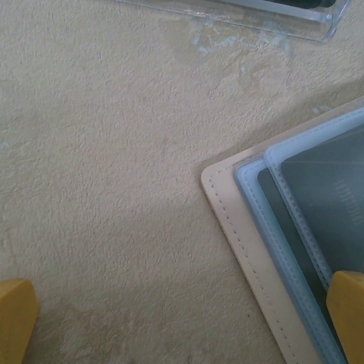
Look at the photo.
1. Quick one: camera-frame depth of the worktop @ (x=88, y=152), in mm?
Maybe 107 mm.
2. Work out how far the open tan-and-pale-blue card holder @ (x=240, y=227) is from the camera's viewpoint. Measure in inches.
4.2 in or so.
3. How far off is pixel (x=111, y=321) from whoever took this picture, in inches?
I'd estimate 3.9 in.
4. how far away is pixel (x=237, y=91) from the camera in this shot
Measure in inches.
Roughly 4.6 in from the viewpoint.
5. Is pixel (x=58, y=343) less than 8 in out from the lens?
yep
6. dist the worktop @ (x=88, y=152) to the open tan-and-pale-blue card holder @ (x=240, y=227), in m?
~0.062 m
